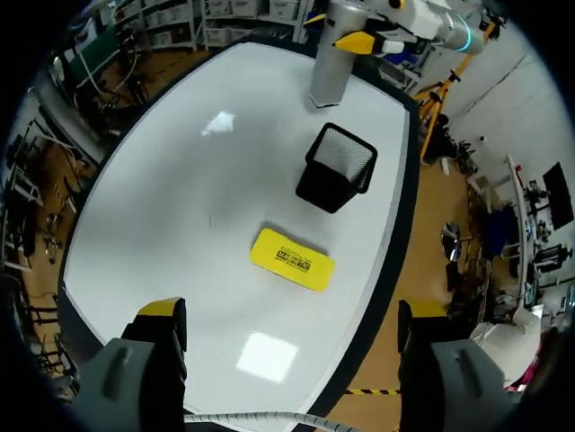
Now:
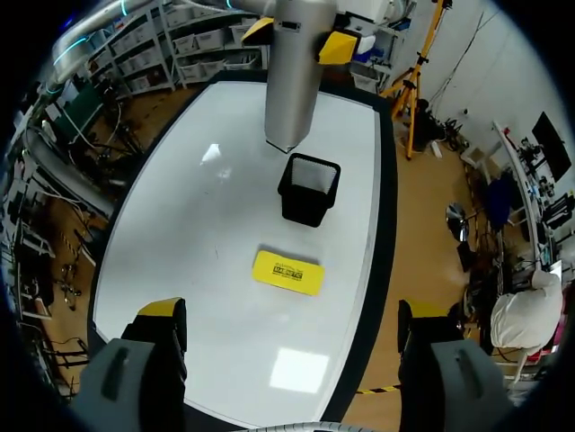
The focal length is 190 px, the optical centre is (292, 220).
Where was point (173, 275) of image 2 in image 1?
[156, 241]
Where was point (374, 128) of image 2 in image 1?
[403, 125]
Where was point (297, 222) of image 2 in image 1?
[312, 204]
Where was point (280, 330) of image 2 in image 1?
[272, 325]
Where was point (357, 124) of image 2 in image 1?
[386, 117]
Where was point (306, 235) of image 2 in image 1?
[319, 221]
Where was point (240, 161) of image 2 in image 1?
[257, 124]
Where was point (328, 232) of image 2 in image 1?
[342, 222]
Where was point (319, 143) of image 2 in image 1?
[346, 125]
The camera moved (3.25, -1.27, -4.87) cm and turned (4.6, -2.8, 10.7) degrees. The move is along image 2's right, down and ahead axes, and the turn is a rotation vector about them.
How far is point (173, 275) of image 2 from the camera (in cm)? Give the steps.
Match in image 1: (156, 241)
Lens distortion: too large to triangulate
Depth by eye ≈ 29.8 cm
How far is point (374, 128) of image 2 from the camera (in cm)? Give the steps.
Match in image 1: (403, 125)
Lens distortion: too large to triangulate
Depth by eye ≈ 44.9 cm
